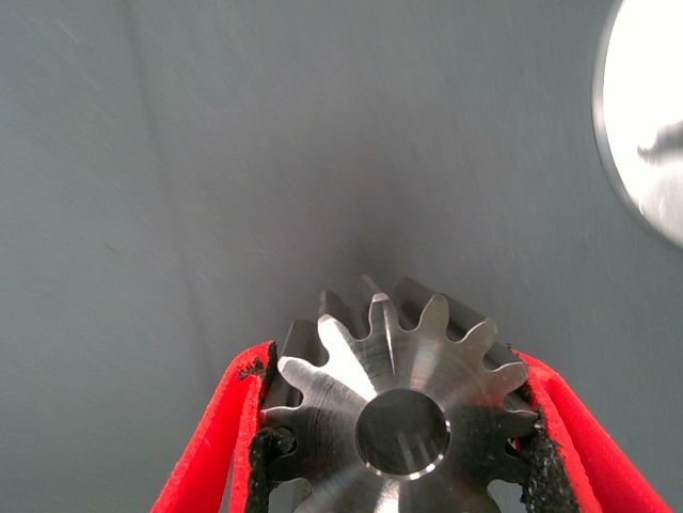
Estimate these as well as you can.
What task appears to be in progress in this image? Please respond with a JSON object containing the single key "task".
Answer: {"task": "holding a metal gear in a gripper, possibly to move or place it"}
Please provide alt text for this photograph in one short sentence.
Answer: A gripper holds a toothed metal gear above a plain grey surface, with a shiny rounded metallic object at the upper right.
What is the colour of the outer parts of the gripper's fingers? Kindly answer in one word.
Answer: Red
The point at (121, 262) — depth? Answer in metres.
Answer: 0.168 metres
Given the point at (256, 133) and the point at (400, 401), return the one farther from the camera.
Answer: the point at (256, 133)
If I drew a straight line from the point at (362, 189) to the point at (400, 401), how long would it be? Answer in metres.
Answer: 0.108 metres
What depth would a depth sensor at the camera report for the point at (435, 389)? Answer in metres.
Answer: 0.072 metres
